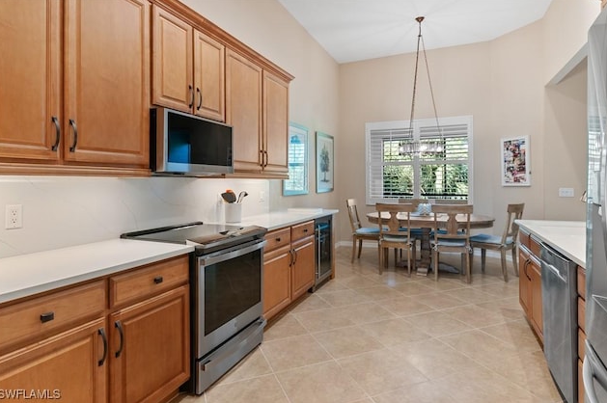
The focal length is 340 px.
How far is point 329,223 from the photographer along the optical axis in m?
4.16

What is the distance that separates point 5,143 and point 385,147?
18.8 feet

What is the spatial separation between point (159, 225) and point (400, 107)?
4.99 m

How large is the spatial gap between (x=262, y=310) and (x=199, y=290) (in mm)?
867

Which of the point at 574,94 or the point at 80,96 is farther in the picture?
the point at 574,94

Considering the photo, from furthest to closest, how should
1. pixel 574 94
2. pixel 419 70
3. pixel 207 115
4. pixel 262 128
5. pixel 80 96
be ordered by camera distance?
pixel 419 70 → pixel 574 94 → pixel 262 128 → pixel 207 115 → pixel 80 96

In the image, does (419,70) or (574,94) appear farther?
(419,70)

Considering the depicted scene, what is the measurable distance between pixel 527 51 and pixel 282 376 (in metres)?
5.60

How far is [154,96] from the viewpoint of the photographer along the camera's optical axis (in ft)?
6.80

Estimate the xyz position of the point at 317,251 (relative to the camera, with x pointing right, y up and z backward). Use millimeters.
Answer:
(155, -569, -3884)

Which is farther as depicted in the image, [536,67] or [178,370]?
[536,67]

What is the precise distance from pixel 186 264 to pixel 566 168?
494cm

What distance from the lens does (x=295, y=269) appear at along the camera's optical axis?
3349mm

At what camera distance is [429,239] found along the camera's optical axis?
4.82 metres

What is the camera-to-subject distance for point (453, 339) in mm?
2744

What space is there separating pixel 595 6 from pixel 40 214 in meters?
4.58

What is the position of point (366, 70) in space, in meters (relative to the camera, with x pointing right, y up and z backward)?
(1.19, 2.47, -6.41)

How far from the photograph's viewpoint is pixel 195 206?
2.90m

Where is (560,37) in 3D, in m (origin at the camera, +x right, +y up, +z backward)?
(3.11, 2.00, -4.11)

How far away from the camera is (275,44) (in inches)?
172

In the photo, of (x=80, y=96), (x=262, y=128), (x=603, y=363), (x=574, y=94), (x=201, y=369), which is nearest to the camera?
(x=603, y=363)

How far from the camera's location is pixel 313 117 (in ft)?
18.0

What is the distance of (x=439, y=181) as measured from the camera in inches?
235
